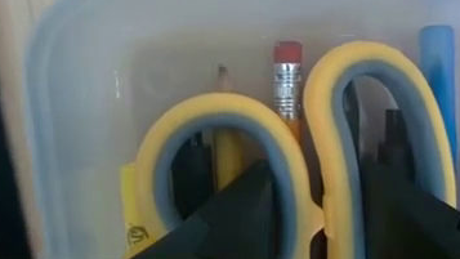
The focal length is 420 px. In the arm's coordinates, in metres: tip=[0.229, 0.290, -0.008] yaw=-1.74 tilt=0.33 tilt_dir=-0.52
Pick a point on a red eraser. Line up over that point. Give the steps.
Red eraser: at (286, 48)
Going straight down, the gripper lands at: (318, 184)
Offset right in the image ≈ -0.007 m
Offset up in the image ≈ 0.035 m
Image right, in the arm's axes = (cos(yaw), sin(yaw)) = (cos(-1.74), sin(-1.74)) = (-0.168, -0.986)
Image up, in the arm's axes = (-sin(yaw), cos(yaw)) = (0.986, -0.168)
Move = offset right × image right + offset up × image up = -0.007 × (-0.168, -0.986) + 0.035 × (0.986, -0.168) = (0.036, 0.001) m
New position = tip + move = (0.229, 0.290) + (0.036, 0.001) = (0.265, 0.291) m
Distance to move = √(0.036² + 0.001²) = 0.036 m
Lined up already (within 0.02 m)? 0.036 ≥ 0.02, so no
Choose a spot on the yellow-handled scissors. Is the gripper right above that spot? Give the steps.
Yellow-handled scissors: at (364, 57)
Going straight down, the gripper lands at: (318, 184)
Offset right in the image ≈ 0.011 m
Offset up in the image ≈ 0.032 m
Image right, in the arm's axes = (cos(yaw), sin(yaw)) = (cos(-1.74), sin(-1.74)) = (-0.168, -0.986)
Image up, in the arm's axes = (-sin(yaw), cos(yaw)) = (0.986, -0.168)
Move = offset right × image right + offset up × image up = 0.011 × (-0.168, -0.986) + 0.032 × (0.986, -0.168) = (0.030, -0.016) m
New position = tip + move = (0.229, 0.290) + (0.030, -0.016) = (0.259, 0.274) m
Distance to move = √(0.030² + (-0.016)²) = 0.034 m
Lined up (within 0.02 m)? 0.034 ≥ 0.02, so no
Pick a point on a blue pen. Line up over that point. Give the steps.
Blue pen: at (436, 63)
Going straight down, the gripper lands at: (318, 184)
Offset right in the image ≈ 0.035 m
Offset up in the image ≈ 0.031 m
Image right, in the arm's axes = (cos(yaw), sin(yaw)) = (cos(-1.74), sin(-1.74)) = (-0.168, -0.986)
Image up, in the arm's axes = (-sin(yaw), cos(yaw)) = (0.986, -0.168)
Move = offset right × image right + offset up × image up = 0.035 × (-0.168, -0.986) + 0.031 × (0.986, -0.168) = (0.025, -0.040) m
New position = tip + move = (0.229, 0.290) + (0.025, -0.040) = (0.254, 0.250) m
Distance to move = √(0.025² + (-0.040)²) = 0.047 m
Lined up already (within 0.02 m)? 0.047 ≥ 0.02, so no
